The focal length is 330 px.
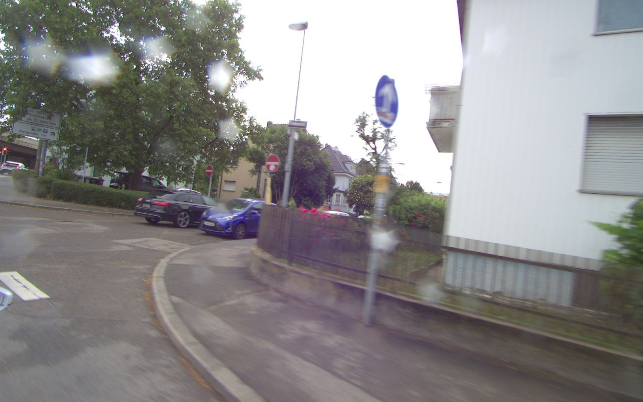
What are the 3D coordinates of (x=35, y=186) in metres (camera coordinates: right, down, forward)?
(-14.71, -1.16, 16.90)

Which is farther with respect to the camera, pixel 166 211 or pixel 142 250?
pixel 166 211

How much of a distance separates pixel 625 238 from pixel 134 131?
75.1 ft

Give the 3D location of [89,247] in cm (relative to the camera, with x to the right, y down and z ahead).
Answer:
(-524, 81, 742)

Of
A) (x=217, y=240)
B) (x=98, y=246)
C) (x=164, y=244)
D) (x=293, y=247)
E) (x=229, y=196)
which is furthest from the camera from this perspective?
(x=229, y=196)

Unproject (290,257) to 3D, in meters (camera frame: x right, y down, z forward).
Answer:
(-0.49, 0.69, 4.98)

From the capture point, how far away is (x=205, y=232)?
12.1 metres

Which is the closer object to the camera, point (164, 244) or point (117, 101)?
point (164, 244)

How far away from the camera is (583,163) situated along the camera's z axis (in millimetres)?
6142

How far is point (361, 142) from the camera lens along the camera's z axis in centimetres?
1297

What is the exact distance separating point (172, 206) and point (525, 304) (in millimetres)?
11683

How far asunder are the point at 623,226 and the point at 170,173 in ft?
69.1

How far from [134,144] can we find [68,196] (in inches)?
167

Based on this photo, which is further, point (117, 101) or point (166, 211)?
point (117, 101)

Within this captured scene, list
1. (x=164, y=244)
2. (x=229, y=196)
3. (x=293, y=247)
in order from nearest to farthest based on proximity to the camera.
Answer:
(x=293, y=247) < (x=164, y=244) < (x=229, y=196)

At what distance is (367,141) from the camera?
38.4 ft

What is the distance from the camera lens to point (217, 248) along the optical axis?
27.9 ft

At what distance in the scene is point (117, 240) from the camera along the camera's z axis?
8.76 m

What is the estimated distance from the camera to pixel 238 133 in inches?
971

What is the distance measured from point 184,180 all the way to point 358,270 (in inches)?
725

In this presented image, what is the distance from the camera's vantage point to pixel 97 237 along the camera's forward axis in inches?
348

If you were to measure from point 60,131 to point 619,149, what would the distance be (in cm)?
2369

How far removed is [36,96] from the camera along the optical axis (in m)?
19.1
